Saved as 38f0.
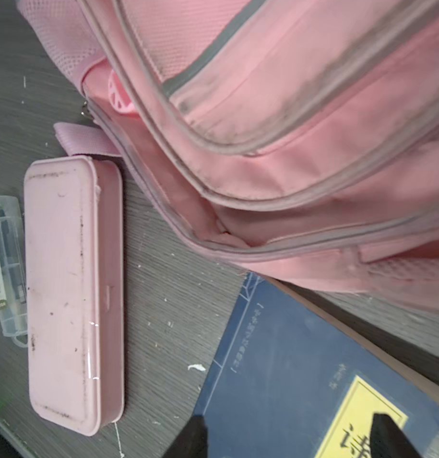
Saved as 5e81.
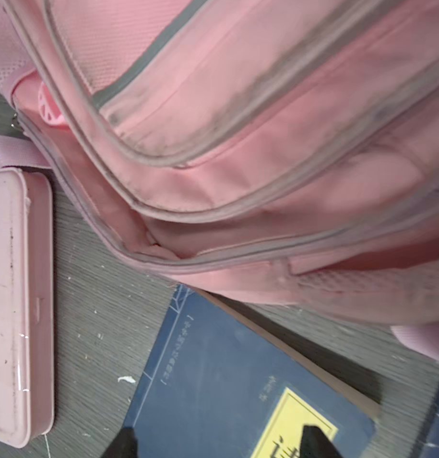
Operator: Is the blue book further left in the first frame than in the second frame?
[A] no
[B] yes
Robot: A
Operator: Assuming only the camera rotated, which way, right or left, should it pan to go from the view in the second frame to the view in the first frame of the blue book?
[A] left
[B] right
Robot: A
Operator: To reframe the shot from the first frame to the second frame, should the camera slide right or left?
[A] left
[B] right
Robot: B
